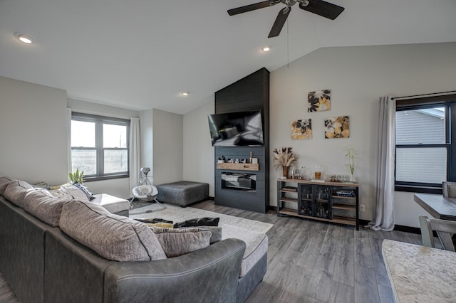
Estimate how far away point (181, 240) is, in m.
1.216
